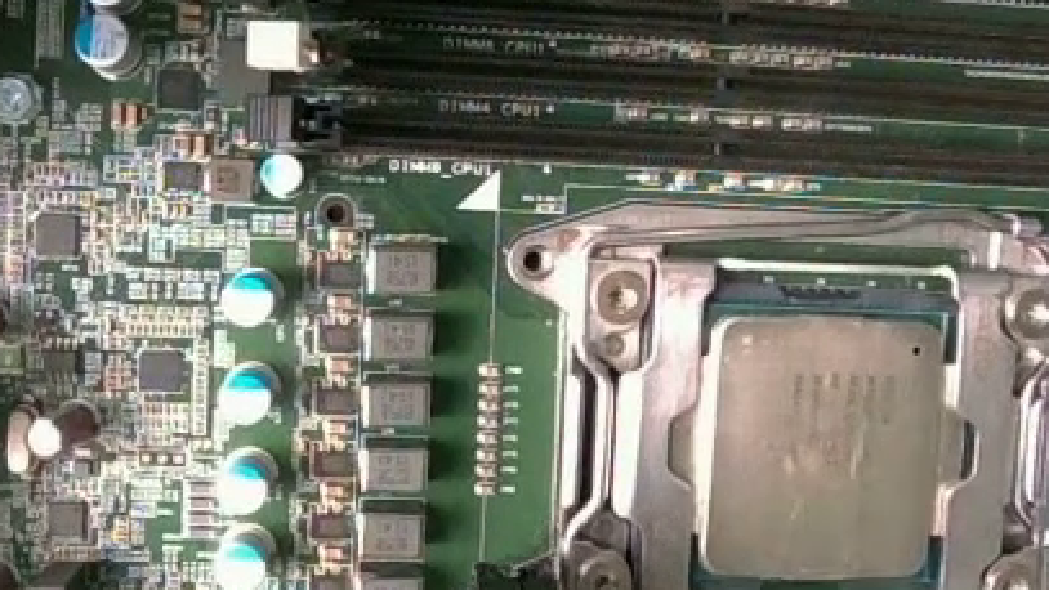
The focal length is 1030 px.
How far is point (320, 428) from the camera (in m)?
0.17
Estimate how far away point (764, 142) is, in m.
0.17
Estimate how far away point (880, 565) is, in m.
0.17
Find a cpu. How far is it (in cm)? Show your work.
Location: (820, 470)
Edges: (817, 315), (817, 580)
Apparent size = 580 - 315 = 265 px
True size ≈ 4.4 cm
Distance from the camera = focal length * true size / apparent size = 1030 * 4.4 / 265 = 17.1 cm
